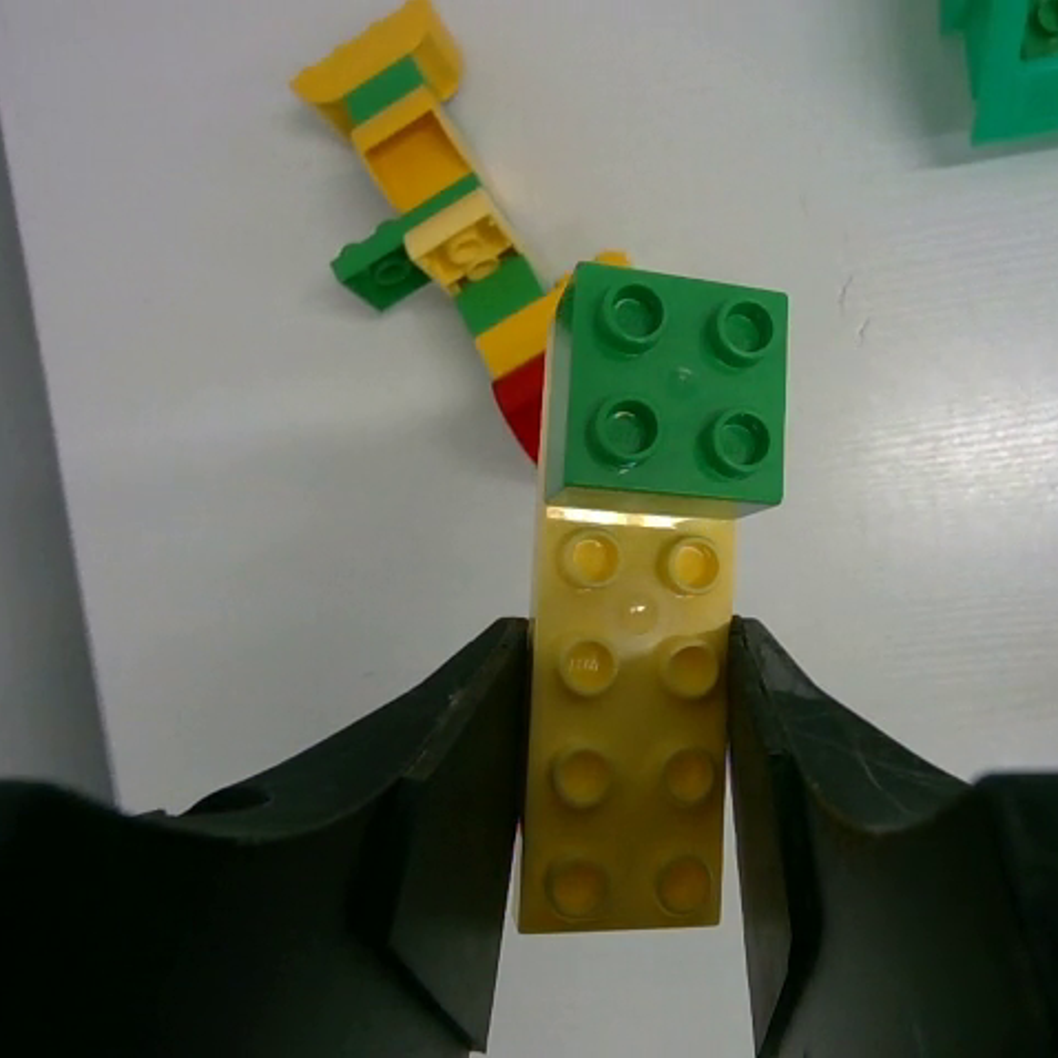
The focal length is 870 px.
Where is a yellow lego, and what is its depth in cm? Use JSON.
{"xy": [625, 782], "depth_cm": 13.1}
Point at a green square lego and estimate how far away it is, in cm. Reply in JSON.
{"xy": [665, 421], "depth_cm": 12.0}
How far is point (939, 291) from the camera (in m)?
0.35
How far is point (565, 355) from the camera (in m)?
0.12
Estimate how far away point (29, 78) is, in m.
0.37
